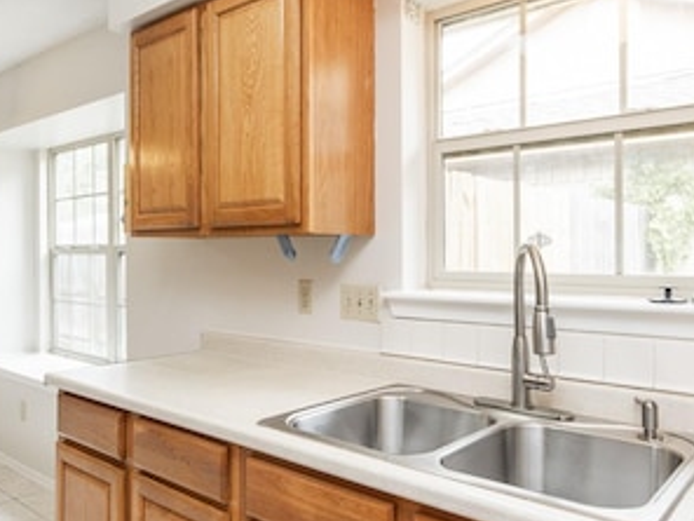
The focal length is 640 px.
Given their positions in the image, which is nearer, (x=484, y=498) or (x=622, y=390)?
(x=484, y=498)

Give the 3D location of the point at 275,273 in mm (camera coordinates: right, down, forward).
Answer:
(-256, 45, 2277)

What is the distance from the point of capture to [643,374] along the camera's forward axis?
1.48m

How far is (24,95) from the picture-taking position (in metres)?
3.63

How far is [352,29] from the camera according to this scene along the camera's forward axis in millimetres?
1922

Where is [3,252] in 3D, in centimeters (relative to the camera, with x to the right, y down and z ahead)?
(-233, -6, 430)

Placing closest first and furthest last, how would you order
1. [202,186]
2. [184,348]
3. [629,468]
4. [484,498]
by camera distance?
[484,498] < [629,468] < [202,186] < [184,348]

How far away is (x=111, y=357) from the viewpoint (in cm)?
382

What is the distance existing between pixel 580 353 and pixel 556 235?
354 mm

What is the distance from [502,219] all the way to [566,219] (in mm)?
191

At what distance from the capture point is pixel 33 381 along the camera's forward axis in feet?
11.7

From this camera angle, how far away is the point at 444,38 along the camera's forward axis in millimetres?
2016

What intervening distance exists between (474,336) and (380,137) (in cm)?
68

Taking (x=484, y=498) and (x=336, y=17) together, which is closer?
(x=484, y=498)

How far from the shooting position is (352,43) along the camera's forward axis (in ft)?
6.31

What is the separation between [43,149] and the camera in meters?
4.38

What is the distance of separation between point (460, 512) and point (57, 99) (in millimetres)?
3146

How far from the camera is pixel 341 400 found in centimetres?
170

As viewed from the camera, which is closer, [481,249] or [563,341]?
[563,341]

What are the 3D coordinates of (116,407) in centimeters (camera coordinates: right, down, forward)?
(-65, 41, 180)

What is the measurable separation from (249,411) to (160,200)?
96 centimetres

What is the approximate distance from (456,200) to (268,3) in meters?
0.81

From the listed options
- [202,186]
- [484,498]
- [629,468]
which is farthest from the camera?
[202,186]
